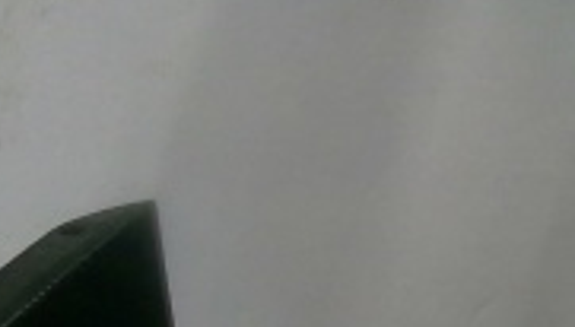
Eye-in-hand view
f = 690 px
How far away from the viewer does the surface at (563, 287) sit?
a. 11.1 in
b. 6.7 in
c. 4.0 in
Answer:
b
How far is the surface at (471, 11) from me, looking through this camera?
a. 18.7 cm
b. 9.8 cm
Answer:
a
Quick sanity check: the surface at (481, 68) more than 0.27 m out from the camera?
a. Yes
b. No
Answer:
b
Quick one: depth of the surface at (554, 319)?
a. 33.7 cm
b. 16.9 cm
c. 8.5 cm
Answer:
b
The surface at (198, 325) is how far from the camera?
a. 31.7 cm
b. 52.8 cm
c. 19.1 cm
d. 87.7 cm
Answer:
c
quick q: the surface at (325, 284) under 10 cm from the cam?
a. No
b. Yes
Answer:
a
